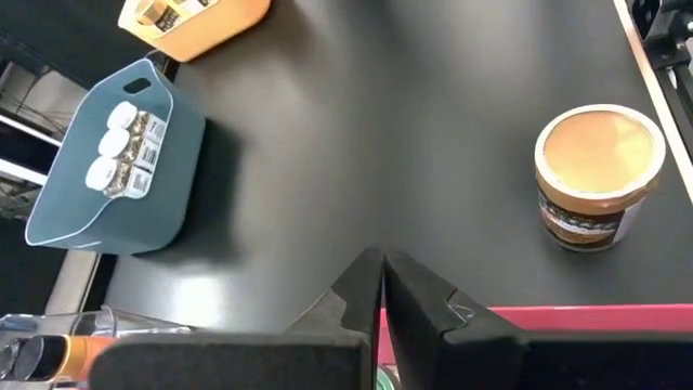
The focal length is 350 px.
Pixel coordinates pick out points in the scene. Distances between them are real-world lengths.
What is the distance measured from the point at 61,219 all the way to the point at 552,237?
0.639 metres

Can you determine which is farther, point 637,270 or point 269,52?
point 269,52

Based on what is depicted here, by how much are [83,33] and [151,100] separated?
1.424 meters

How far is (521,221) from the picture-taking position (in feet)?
0.997

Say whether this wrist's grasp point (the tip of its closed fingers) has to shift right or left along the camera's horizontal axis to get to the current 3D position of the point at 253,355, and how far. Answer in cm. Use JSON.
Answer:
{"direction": "left", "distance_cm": 2.0}

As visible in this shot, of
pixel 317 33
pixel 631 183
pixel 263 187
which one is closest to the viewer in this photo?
pixel 631 183

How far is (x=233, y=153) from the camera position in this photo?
1.747 ft

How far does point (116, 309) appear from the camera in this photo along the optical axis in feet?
1.705

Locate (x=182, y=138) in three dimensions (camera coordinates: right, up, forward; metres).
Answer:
(-0.253, 0.091, 0.528)

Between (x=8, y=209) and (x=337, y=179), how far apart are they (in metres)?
3.129

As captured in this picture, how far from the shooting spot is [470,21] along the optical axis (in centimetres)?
41.7

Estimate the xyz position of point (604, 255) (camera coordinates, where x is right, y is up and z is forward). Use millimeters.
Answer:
(196, -43, 267)

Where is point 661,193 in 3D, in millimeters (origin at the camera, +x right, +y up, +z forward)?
(240, 4, 267)

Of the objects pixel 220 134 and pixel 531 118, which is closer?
pixel 531 118

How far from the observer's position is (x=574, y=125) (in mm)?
200

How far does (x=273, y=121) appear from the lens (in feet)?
1.691

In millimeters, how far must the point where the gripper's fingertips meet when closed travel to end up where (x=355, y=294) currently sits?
38

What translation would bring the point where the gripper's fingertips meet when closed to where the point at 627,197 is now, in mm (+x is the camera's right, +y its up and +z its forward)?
(136, 20, 72)

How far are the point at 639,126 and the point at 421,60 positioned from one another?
286mm

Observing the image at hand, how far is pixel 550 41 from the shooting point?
35.7cm

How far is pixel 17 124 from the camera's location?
1.193m

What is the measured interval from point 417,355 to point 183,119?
55.8 centimetres

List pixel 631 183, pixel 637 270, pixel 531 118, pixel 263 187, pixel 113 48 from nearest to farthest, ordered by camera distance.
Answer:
pixel 631 183 → pixel 637 270 → pixel 531 118 → pixel 263 187 → pixel 113 48

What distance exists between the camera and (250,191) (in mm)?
481

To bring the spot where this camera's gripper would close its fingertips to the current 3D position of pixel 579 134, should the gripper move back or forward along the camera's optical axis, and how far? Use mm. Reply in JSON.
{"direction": "forward", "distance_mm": 90}

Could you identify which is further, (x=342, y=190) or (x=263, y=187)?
(x=263, y=187)

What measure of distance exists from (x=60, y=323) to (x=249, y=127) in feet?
1.222
